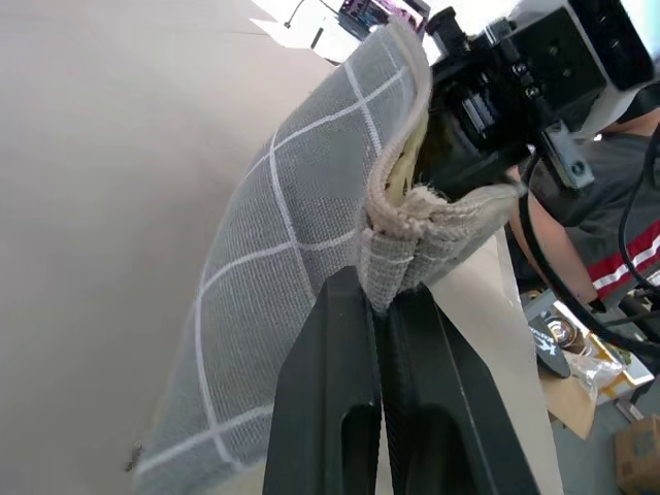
Measured in 3D, the distance from the surface at (502, 271) to the surface at (220, 336) is 34 centimeters.
Depth-wise, the surface at (502, 271) exceeds the surface at (421, 200) by 32 centimeters.
From the lens, the surface at (477, 63) is about 16 centimeters away.
Along the camera's viewing axis, the surface at (291, 358) is 7 centimeters out.
